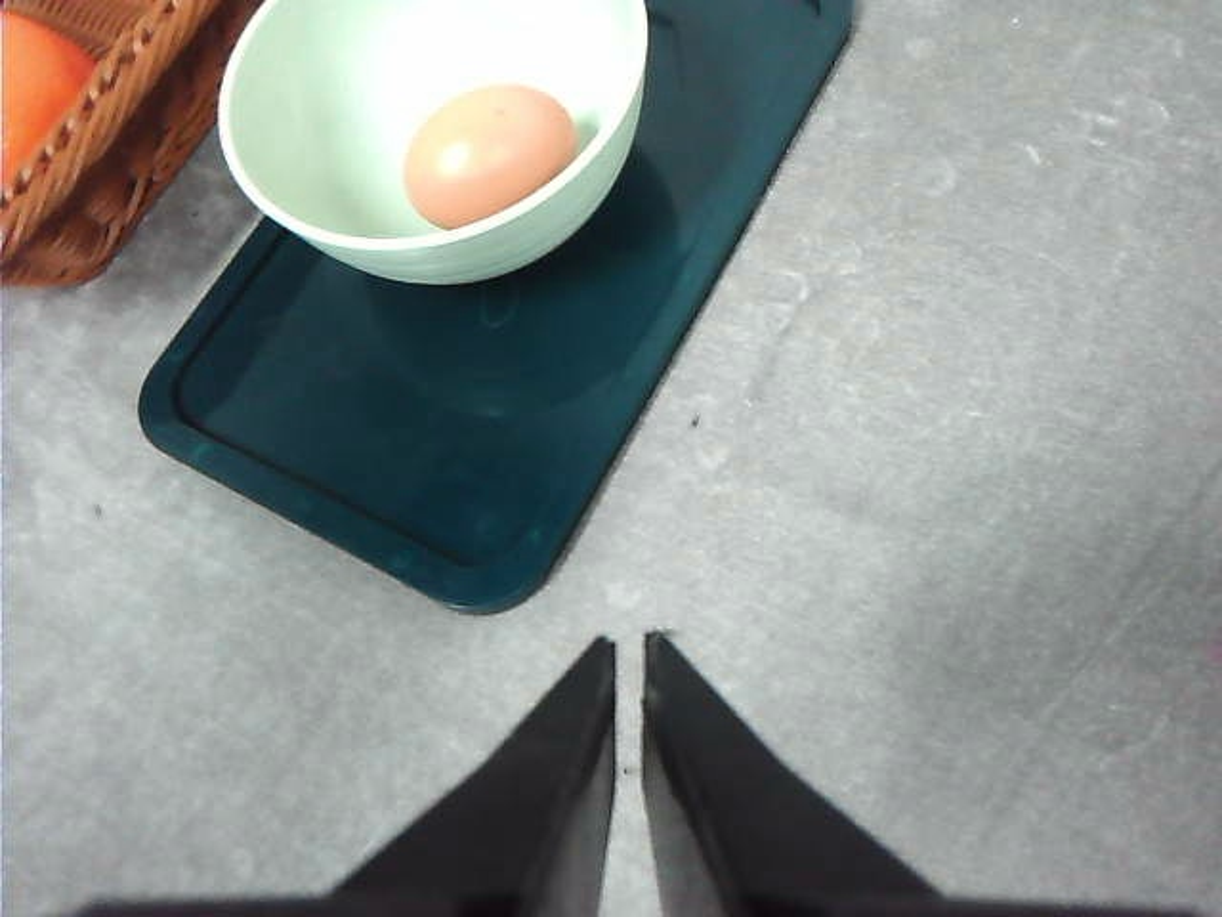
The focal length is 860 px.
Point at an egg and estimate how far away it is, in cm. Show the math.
Pixel: (487, 155)
Edges: (409, 196), (561, 105)
Span in pixels = √((561 − 409)² + (196 − 105)²) = 177 px
Physical span ≈ 5.7 cm
Depth = focal length × physical span / span in pixels = 860 × 5.7 / 177 = 27.7 cm
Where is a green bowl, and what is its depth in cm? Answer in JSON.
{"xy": [361, 211], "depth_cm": 29.6}
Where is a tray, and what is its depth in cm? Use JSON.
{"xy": [476, 381], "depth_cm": 28.8}
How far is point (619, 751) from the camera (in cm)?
24.4
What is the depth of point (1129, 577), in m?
0.24
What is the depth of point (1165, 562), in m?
0.24
